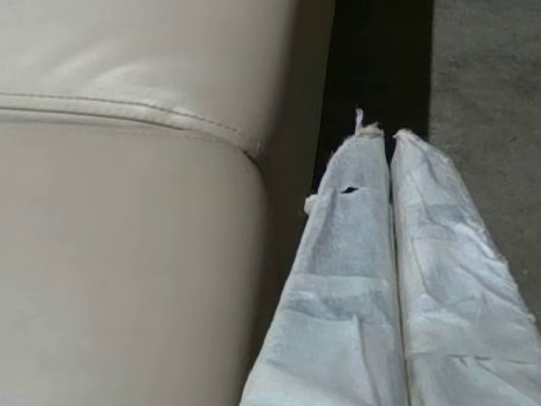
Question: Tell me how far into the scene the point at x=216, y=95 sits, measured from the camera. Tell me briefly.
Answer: Looks like 38.6 centimeters.

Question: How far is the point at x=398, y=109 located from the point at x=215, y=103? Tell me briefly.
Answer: Approximately 55.4 centimeters.

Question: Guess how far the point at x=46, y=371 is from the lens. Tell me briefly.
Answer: About 30.9 centimeters from the camera.

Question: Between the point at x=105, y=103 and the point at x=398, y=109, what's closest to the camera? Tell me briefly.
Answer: The nearer one is the point at x=105, y=103.

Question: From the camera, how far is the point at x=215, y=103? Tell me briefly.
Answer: 38.4 centimeters or so.

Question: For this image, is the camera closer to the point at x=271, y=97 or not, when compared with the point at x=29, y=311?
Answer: Nope

